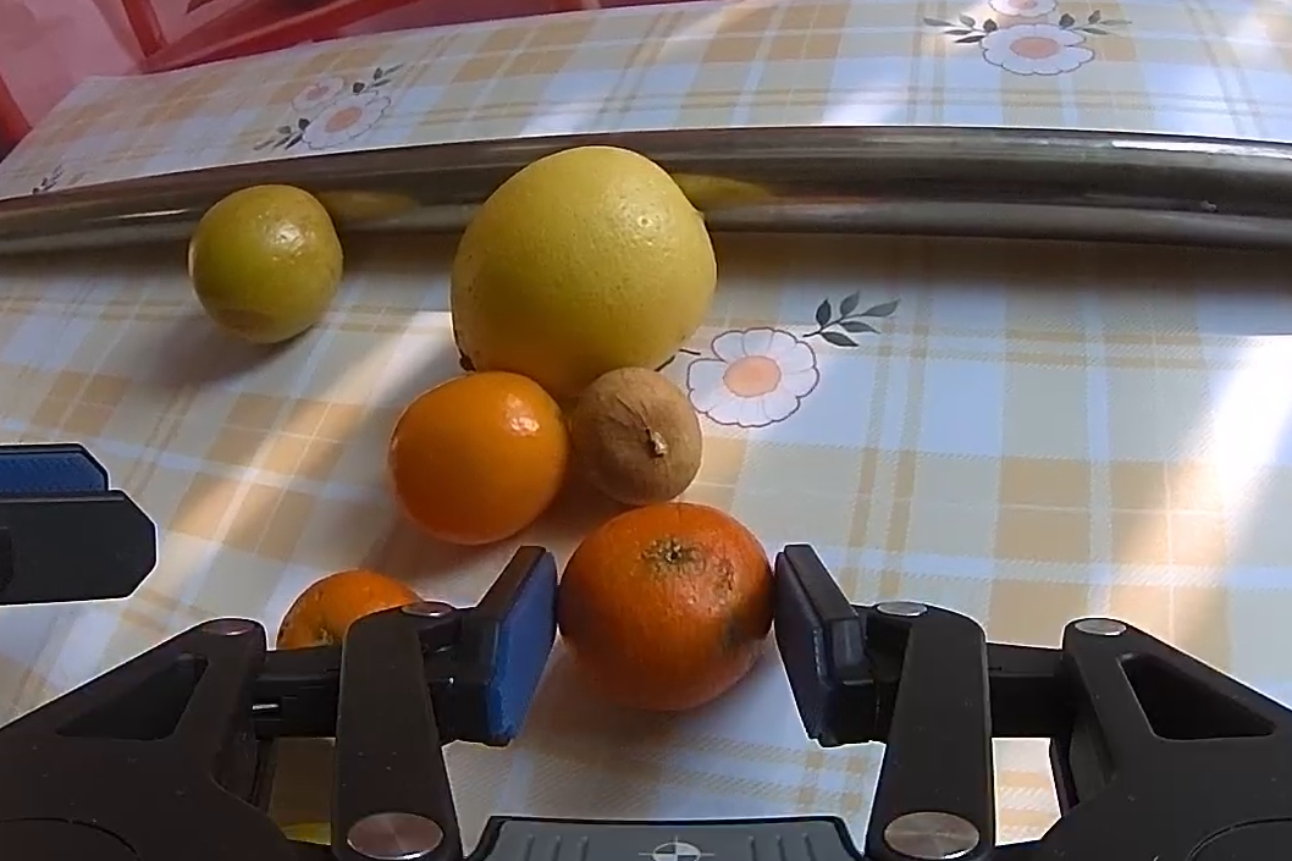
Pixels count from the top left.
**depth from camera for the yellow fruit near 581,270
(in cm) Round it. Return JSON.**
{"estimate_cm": 19}

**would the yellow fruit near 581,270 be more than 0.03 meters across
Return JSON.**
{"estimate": true}

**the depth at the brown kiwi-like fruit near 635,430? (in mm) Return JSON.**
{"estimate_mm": 181}

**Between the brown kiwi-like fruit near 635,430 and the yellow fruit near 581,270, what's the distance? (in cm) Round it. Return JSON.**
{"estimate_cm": 3}

